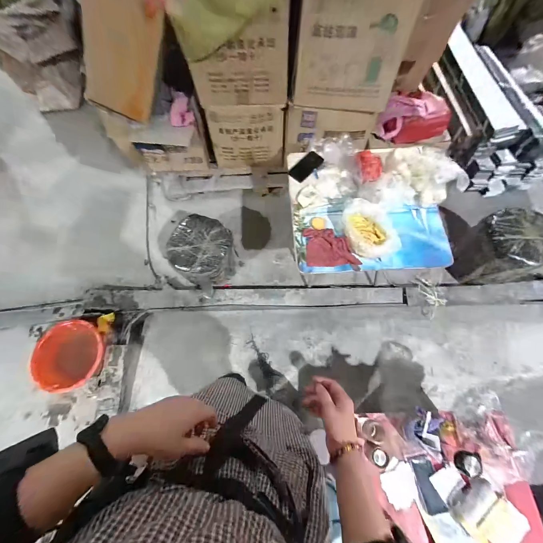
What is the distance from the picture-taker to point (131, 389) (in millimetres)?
1325

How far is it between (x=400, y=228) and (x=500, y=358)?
39.31 inches

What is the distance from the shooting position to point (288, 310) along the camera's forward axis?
1396 millimetres

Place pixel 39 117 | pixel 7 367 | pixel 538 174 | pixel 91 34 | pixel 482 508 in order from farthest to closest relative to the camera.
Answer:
1. pixel 39 117
2. pixel 538 174
3. pixel 7 367
4. pixel 91 34
5. pixel 482 508

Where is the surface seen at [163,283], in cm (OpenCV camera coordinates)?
(-61.8, 7.0, 147.4)

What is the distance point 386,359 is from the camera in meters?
1.367

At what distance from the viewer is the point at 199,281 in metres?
1.428

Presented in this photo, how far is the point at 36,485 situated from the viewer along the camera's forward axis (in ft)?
0.804

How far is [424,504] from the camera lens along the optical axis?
2.871 ft

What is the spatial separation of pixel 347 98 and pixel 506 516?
1.691 metres

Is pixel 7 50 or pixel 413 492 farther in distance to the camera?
pixel 7 50

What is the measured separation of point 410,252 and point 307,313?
584mm

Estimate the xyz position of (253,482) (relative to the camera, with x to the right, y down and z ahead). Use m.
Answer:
(-0.026, 0.306, 0.373)

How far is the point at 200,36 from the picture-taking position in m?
0.987

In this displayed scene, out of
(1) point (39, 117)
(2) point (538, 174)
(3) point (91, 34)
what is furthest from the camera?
(1) point (39, 117)

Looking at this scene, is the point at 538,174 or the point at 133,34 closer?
the point at 133,34

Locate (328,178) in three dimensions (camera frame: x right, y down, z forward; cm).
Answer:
(25.2, -40.8, 112.7)

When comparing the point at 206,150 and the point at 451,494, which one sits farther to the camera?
the point at 206,150

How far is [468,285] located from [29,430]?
2.373 m

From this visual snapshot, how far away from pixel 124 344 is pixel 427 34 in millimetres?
2187

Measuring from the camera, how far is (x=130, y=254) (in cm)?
160.6

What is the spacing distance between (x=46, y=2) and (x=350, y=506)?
2.682 meters

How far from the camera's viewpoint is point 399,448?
0.938 meters
